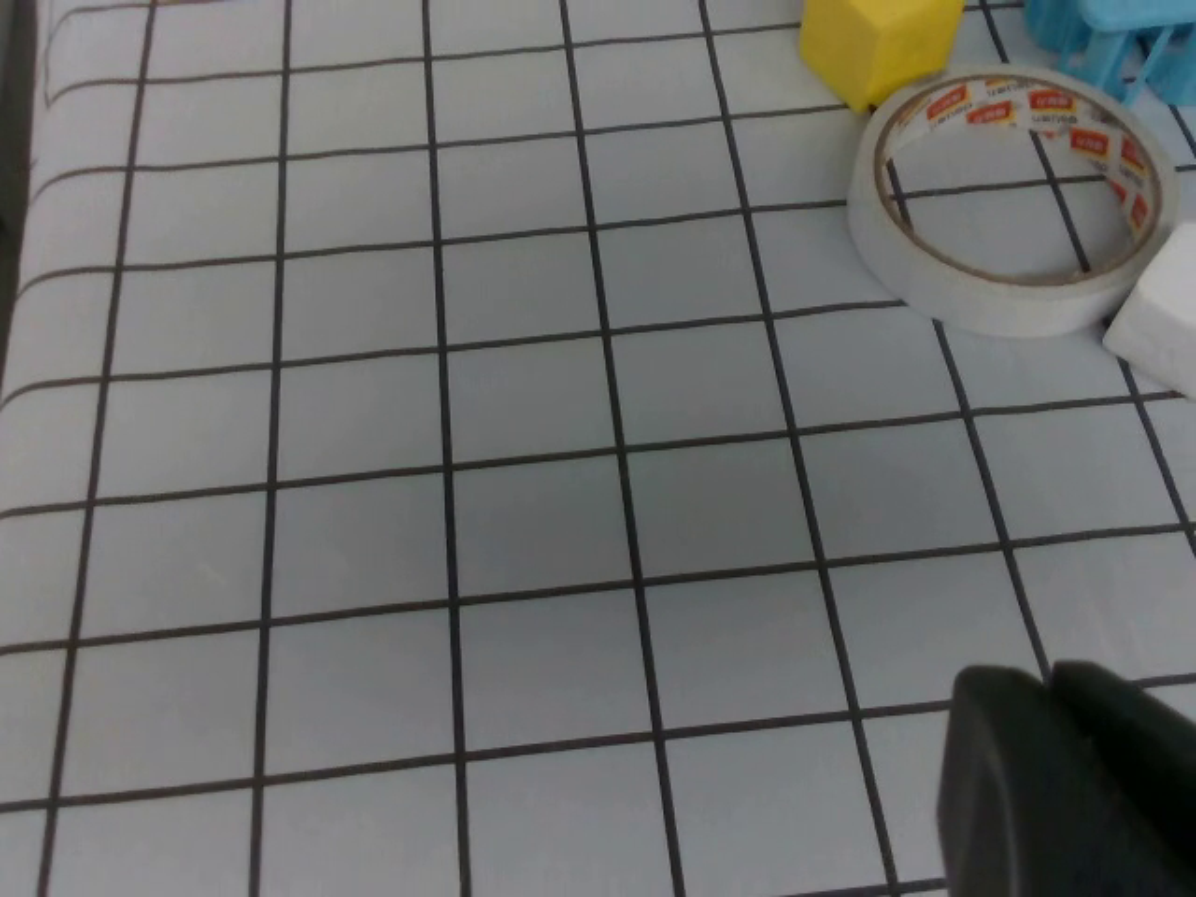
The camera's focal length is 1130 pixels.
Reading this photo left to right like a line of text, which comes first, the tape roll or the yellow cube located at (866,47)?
the yellow cube
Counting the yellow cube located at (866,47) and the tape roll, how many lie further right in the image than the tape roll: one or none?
none
